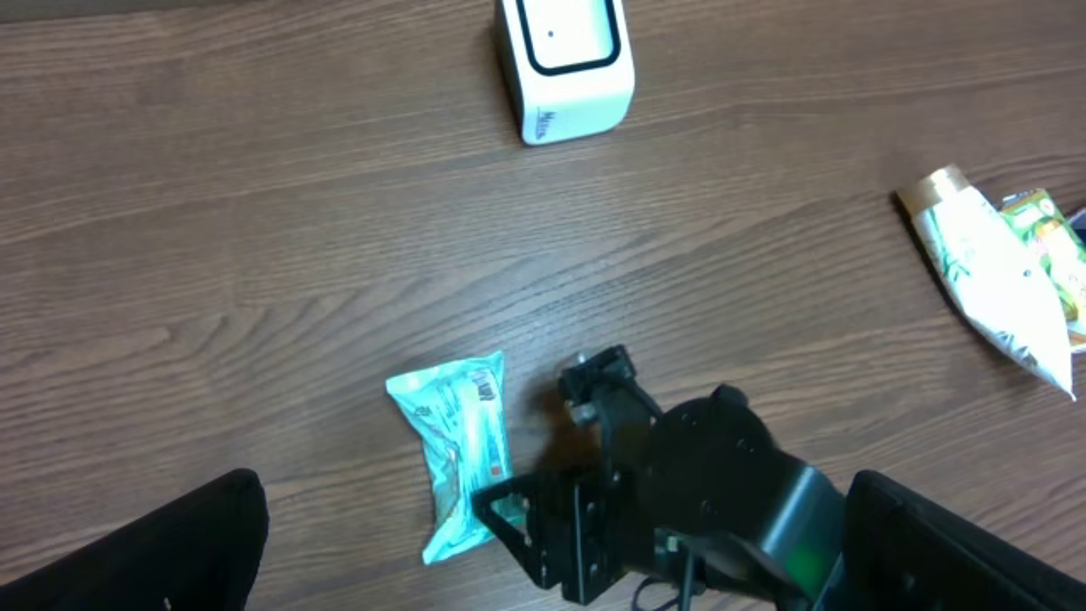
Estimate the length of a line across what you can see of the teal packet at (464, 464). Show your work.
Physical size ≈ 12.3 cm
Edge pixels: (442, 363), (481, 543)
Size in pixels = √((481 − 442)² + (543 − 363)²) = 184 px
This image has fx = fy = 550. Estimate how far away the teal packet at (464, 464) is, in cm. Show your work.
Depth = focal length × physical size / size in pixels = 550 × 12.3 / 184 = 36.8 cm
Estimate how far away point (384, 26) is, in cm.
45.9
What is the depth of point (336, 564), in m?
0.37
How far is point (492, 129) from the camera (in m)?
0.45
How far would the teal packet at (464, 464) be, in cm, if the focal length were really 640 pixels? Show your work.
Depth = focal length × physical size / size in pixels = 640 × 12.3 / 184 = 42.8 cm
